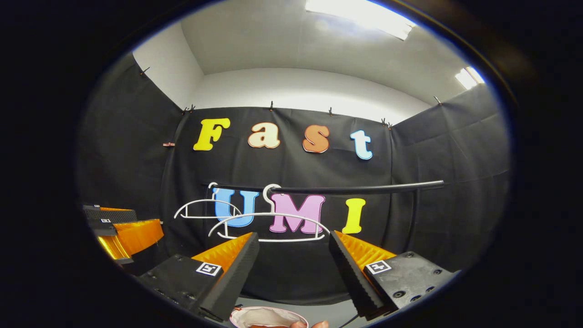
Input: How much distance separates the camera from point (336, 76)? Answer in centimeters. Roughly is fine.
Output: 187 cm
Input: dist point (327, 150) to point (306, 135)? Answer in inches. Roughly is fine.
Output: 8 in
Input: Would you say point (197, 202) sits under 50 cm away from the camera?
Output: No
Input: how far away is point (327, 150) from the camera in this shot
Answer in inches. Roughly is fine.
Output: 40 in
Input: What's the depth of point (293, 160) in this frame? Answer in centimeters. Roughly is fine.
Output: 97 cm
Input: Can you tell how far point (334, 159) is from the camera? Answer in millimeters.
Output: 1002 mm
